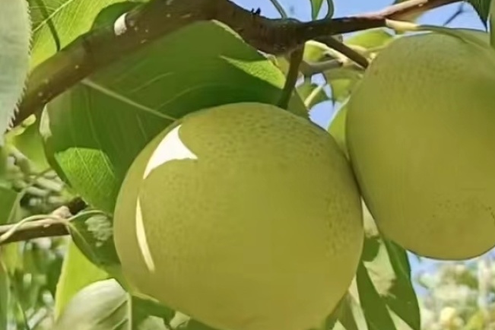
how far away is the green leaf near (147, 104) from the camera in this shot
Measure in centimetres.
Close to 56.7 cm.
